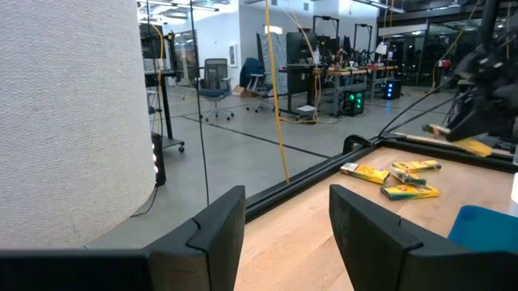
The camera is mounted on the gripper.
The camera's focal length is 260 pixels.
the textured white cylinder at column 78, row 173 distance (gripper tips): 105 millimetres.
